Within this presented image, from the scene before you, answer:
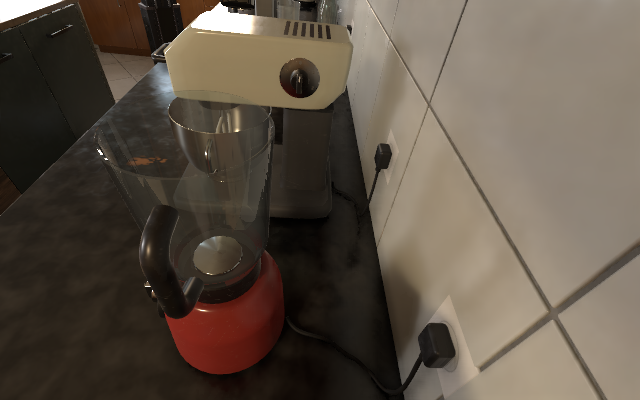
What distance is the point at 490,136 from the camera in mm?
278

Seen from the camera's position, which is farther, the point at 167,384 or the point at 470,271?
the point at 167,384

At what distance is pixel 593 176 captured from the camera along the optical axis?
179 mm

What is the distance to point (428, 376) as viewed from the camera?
369mm

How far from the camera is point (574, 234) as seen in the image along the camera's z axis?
189 mm

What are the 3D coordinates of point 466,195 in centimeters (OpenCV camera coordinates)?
(14.9, -0.5, 31.1)

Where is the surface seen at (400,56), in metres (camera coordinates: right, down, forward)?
(0.148, -0.264, 0.564)

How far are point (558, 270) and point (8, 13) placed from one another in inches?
92.66

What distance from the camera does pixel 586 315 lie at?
0.178 meters

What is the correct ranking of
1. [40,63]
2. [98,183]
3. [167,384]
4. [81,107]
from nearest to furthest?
[167,384] → [98,183] → [40,63] → [81,107]

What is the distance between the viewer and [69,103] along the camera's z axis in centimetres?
185.2

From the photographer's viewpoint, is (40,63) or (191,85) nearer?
(191,85)

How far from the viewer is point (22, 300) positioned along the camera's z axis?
489 mm

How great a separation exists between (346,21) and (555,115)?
136.5cm

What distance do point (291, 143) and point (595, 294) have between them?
0.520 metres

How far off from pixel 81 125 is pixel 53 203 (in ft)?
5.624

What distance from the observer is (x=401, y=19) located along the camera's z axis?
0.564 metres

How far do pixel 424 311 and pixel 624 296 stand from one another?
0.252m

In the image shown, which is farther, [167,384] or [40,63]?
[40,63]

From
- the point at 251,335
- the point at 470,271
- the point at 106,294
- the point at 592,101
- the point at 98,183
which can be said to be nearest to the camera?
the point at 592,101

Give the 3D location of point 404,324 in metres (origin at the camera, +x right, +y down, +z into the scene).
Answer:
(0.126, 0.185, 0.456)

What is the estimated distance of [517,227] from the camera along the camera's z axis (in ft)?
0.779

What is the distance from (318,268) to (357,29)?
86.1 cm
